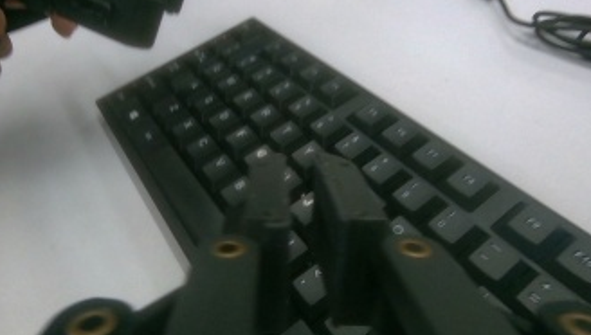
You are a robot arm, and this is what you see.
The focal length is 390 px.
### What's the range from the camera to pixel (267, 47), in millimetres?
250 mm

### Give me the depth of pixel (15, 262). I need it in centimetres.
19.0 cm

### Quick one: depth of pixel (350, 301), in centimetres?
8.0 cm

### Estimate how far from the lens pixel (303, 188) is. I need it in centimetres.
18.1 cm

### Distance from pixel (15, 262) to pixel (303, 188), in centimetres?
15.2 cm

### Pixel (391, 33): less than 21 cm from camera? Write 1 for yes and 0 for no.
0

